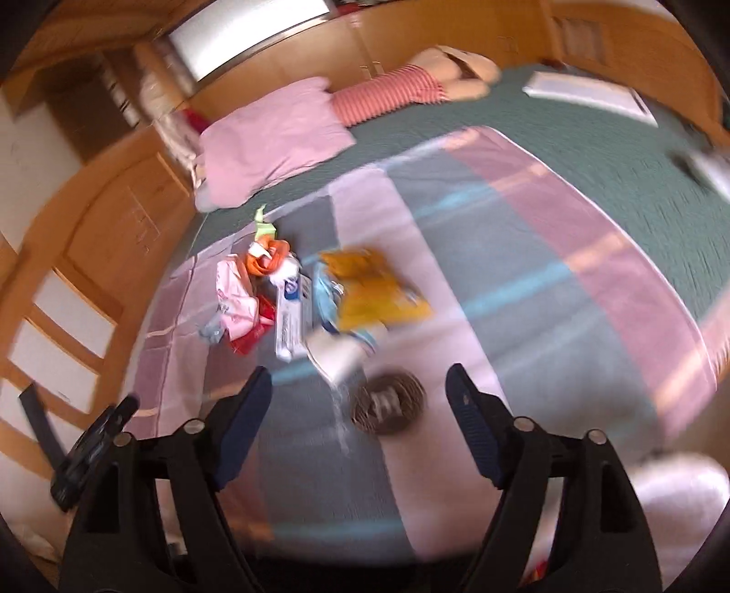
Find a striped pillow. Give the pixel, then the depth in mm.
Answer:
(388, 91), 803 mm

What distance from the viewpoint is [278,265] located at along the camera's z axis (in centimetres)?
44.0

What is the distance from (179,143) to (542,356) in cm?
128.8

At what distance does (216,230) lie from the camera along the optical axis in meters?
0.77

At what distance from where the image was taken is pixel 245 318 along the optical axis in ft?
1.26

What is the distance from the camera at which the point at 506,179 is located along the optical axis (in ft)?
1.37

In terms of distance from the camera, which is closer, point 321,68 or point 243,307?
point 243,307

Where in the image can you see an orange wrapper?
(269,255)

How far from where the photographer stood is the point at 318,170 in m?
0.73

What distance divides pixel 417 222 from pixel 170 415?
0.54 m

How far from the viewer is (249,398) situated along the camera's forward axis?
90 mm

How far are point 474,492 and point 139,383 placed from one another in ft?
2.11

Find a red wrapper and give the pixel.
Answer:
(248, 337)

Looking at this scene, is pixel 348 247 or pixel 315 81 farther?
pixel 315 81

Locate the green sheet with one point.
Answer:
(593, 151)

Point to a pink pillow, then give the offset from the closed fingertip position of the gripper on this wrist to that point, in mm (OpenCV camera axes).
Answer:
(269, 141), offset (-290, -523, 626)

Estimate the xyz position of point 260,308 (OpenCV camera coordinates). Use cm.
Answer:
(-15.2, 1.8, 40.3)

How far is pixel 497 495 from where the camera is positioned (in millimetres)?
184

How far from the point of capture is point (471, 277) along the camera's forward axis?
334 millimetres

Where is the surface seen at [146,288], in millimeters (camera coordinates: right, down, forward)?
(-600, -22, 615)

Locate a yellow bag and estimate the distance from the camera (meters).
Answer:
[374, 292], 0.278 meters

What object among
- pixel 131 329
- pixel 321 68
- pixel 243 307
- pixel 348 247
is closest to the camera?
pixel 243 307

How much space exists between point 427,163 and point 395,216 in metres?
0.18
